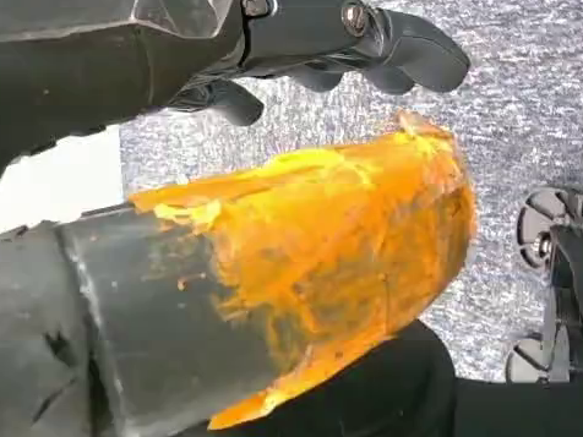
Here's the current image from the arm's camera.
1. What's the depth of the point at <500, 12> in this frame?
61.4 cm.
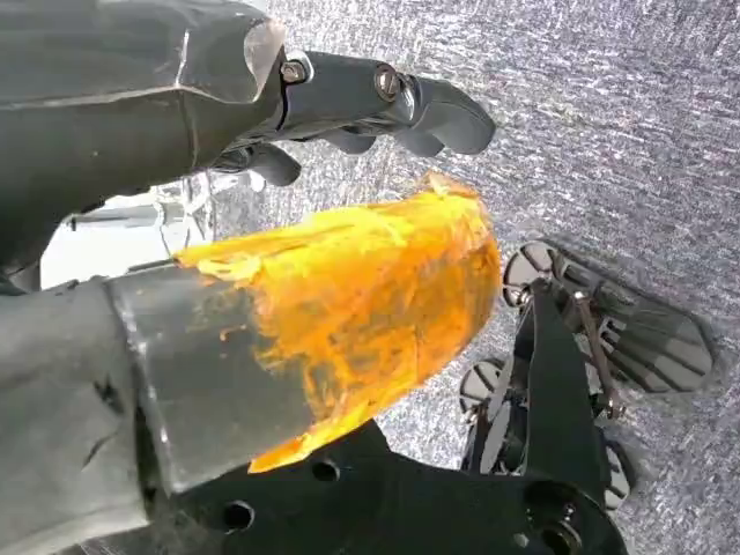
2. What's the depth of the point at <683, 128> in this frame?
51.5 cm.
